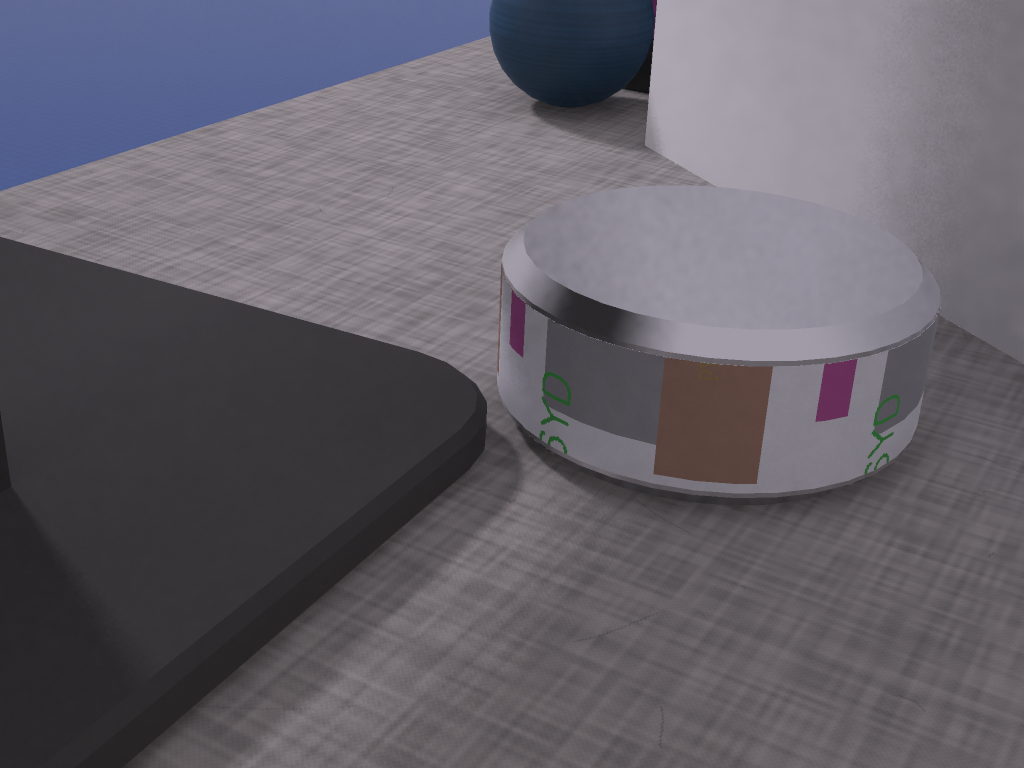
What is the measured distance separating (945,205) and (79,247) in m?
0.215

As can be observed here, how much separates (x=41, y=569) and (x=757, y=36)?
0.846 feet

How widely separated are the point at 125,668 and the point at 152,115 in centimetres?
357.7

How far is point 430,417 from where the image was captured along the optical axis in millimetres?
250

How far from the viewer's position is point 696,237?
0.883ft

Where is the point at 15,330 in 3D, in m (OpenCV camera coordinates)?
(-0.101, -0.011, 0.277)

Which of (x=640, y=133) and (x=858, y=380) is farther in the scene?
(x=640, y=133)

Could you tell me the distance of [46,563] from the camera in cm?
20.4

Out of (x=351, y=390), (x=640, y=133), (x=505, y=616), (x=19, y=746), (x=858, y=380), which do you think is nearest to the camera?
(x=19, y=746)

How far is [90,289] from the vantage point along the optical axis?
0.974 ft

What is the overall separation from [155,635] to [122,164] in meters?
0.250

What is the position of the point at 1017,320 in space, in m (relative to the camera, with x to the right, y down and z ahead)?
(0.114, -0.014, 0.305)

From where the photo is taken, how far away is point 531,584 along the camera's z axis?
0.726 ft

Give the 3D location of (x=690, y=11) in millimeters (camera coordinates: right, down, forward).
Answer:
(54, -113, 409)

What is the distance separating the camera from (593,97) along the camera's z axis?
47.0 cm

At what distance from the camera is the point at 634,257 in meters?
0.258

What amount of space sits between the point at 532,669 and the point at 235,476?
0.206 ft

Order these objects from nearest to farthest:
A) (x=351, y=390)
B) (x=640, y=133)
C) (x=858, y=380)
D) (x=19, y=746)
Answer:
(x=19, y=746)
(x=858, y=380)
(x=351, y=390)
(x=640, y=133)

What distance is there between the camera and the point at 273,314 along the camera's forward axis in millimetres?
289

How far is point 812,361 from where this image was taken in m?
0.230

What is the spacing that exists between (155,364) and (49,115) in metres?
3.523

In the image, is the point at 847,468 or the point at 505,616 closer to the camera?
the point at 505,616

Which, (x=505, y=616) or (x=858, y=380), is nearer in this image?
(x=505, y=616)
